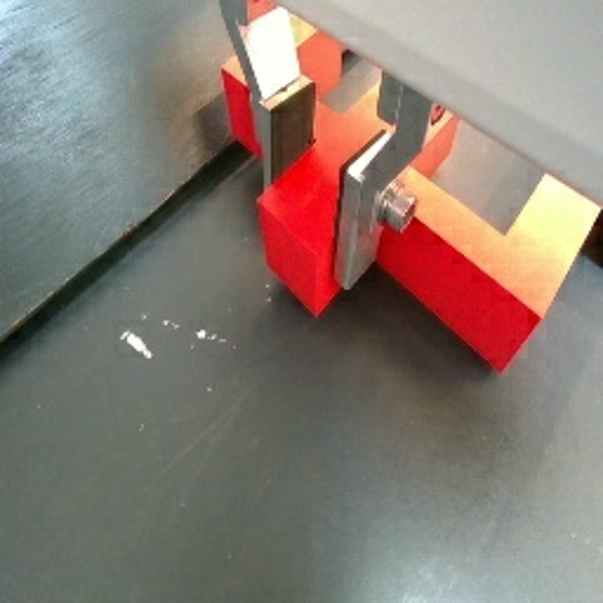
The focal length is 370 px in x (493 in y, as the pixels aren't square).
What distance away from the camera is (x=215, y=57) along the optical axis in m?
0.202

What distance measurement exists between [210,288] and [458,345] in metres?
0.107

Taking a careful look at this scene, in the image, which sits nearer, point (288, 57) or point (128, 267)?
point (288, 57)

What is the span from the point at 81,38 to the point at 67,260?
7.8 centimetres

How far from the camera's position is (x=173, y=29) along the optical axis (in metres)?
0.191

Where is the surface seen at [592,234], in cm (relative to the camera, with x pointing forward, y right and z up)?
(16.9, 13.8, 2.4)

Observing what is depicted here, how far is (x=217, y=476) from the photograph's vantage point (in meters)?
0.128

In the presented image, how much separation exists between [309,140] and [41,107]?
0.119m

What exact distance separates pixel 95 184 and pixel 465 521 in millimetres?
183

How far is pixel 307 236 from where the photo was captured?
136 millimetres

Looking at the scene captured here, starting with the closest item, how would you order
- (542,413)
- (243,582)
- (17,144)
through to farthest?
1. (243,582)
2. (542,413)
3. (17,144)

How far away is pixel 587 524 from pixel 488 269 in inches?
2.64

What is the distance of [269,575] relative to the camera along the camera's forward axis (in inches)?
4.46

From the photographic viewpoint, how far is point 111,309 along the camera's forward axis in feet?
0.545

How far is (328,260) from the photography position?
14.0 centimetres

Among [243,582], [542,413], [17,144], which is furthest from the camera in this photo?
[17,144]

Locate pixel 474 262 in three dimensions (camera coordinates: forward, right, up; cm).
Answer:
(12.9, 6.3, 1.1)

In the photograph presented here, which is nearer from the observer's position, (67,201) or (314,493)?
(314,493)

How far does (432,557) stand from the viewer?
0.113 meters

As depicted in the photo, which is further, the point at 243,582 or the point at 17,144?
the point at 17,144

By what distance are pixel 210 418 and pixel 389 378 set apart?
6.9 cm

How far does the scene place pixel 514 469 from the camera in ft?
0.407

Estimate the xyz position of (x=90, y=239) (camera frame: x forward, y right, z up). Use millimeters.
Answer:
(168, -93, 22)
